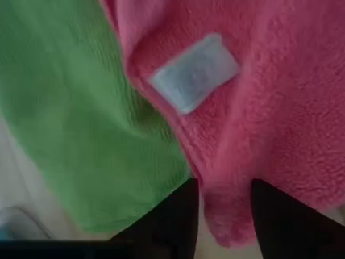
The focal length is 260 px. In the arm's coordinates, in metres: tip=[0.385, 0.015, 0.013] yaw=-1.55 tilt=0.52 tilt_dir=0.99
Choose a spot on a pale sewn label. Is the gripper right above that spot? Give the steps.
Pale sewn label: pixel (193, 72)
Where the gripper would land: (233, 190)
Gap right in the image ~ -0.013 m
Gap up in the image ~ 0.050 m
Image right, in the arm's axes = (cos(yaw), sin(yaw)) = (cos(-1.55), sin(-1.55)) = (0.021, -1.000)
Image up, in the arm's axes = (-sin(yaw), cos(yaw)) = (1.000, 0.021)
Move = gap right * image right + gap up * image up = -0.013 * (0.021, -1.000) + 0.050 * (1.000, 0.021) = (0.050, 0.014) m
Target = tip + move = (0.385, 0.015) + (0.050, 0.014) = (0.435, 0.029) m
Distance to move = sqrt(0.050**2 + 0.014**2) = 0.052 m
Lined up (within 0.02 m)? 0.052 >= 0.02, so no
